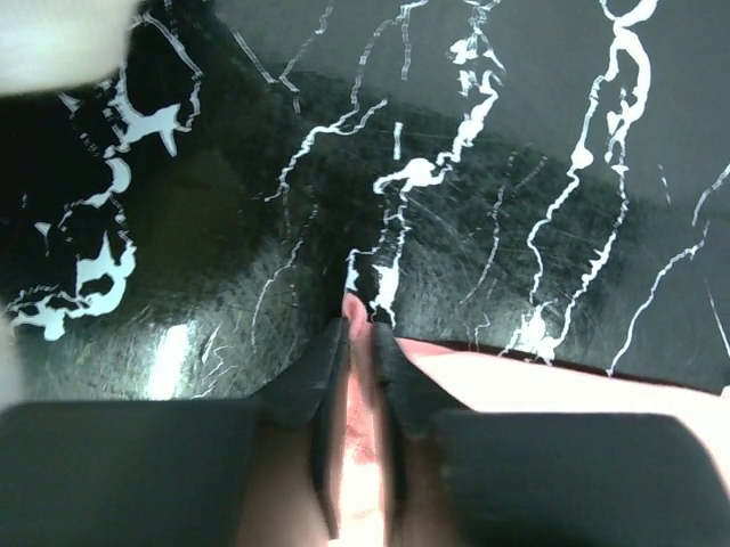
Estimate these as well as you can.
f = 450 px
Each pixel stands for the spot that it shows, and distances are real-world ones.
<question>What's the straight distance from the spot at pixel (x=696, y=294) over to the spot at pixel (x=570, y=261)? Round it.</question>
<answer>approximately 0.05 m</answer>
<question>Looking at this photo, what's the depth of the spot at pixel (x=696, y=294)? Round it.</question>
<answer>approximately 0.17 m</answer>
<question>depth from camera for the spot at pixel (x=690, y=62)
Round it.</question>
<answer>approximately 0.15 m</answer>
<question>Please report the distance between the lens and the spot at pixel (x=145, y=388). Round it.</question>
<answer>approximately 0.15 m</answer>
